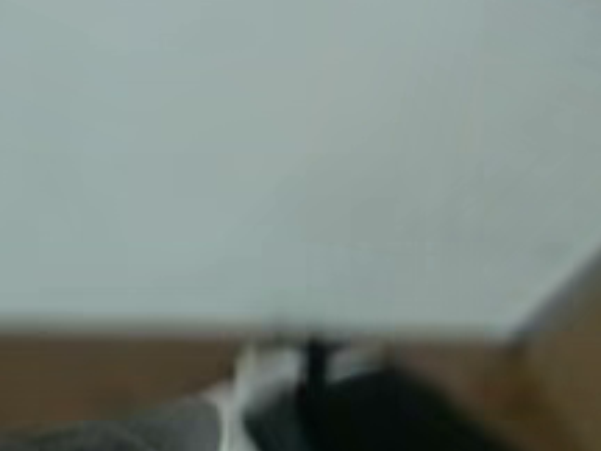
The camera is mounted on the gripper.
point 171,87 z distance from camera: 50.6 centimeters
